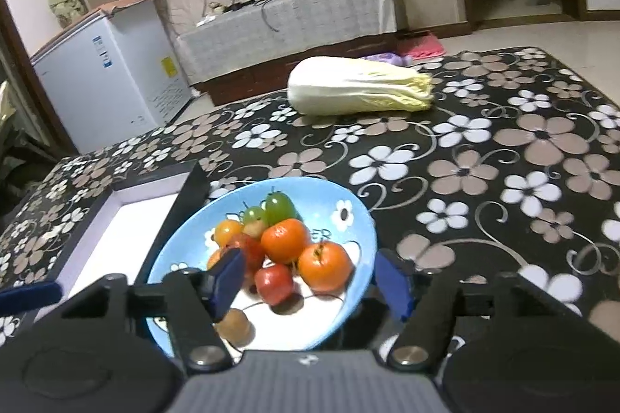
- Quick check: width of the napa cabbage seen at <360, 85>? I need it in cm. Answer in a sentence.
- The napa cabbage seen at <360, 85> is approximately 7.4 centimeters in width.
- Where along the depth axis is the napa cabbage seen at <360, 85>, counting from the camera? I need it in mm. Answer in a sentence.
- Relative to the camera, the napa cabbage seen at <360, 85> sits at a depth of 439 millimeters.
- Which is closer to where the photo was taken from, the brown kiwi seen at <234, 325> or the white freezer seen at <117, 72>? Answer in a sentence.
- Comparing the brown kiwi seen at <234, 325> with the white freezer seen at <117, 72>, the nearer to the camera is the brown kiwi.
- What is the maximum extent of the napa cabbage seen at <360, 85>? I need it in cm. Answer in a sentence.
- Taking its longest dimension, the napa cabbage seen at <360, 85> measures about 19.7 centimeters.
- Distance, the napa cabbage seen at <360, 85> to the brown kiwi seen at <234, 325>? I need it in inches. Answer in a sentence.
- Measured point to point, the napa cabbage seen at <360, 85> and the brown kiwi seen at <234, 325> are 13.0 inches apart.
